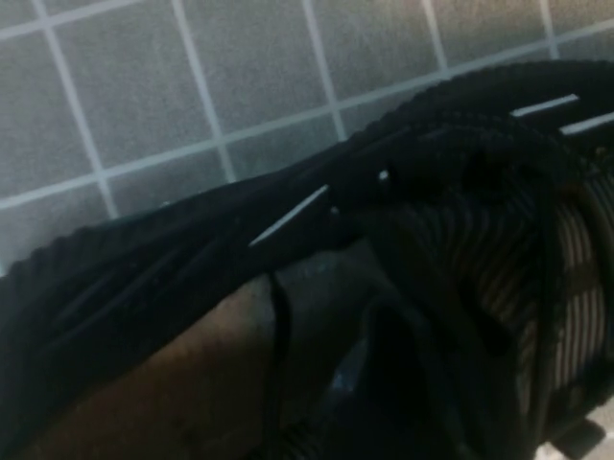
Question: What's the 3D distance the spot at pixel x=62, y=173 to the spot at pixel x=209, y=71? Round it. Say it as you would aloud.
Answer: six centimetres

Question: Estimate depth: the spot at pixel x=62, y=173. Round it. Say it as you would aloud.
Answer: eighteen centimetres

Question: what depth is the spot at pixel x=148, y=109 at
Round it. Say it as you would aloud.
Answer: eighteen centimetres

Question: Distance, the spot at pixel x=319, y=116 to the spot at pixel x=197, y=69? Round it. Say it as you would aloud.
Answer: four centimetres

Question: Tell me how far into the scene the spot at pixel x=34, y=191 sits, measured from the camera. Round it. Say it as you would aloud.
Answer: eighteen centimetres

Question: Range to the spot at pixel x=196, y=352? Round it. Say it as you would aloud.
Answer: eighteen centimetres

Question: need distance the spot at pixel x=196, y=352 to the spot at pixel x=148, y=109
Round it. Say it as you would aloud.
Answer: eight centimetres

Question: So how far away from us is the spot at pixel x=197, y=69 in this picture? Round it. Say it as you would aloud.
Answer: eighteen centimetres

